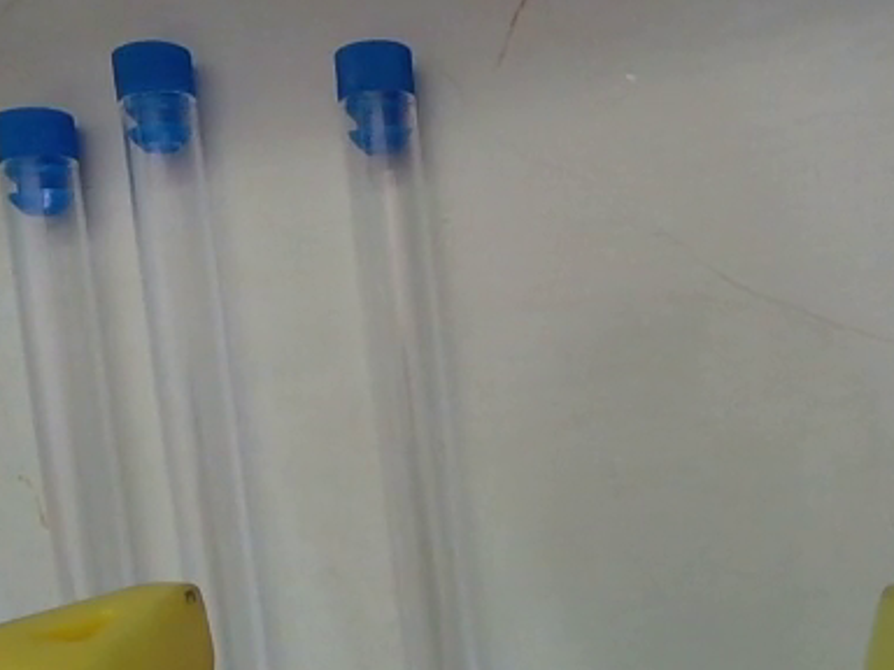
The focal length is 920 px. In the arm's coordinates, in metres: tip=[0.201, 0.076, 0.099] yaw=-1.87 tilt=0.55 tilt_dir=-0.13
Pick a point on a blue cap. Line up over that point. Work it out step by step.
Blue cap: pixel (147, 63)
Going straight down, the gripper lands at: (582, 510)
Error right in the image ≈ -0.087 m
Error up in the image ≈ 0.087 m
Image right, in the arm's axes = (cos(yaw), sin(yaw)) = (cos(-1.87), sin(-1.87)) = (-0.295, -0.956)
Image up, in the arm's axes = (-sin(yaw), cos(yaw)) = (0.956, -0.295)
Move = error right × image right + error up × image up = -0.087 × (-0.295, -0.956) + 0.087 × (0.956, -0.295) = (0.109, 0.058) m
Goal = tip + move = (0.201, 0.076) + (0.109, 0.058) = (0.310, 0.134) m
Distance to move = √(0.109² + 0.058²) = 0.123 m
Lined up already (within 0.02 m)? 0.123 ≥ 0.02, so no
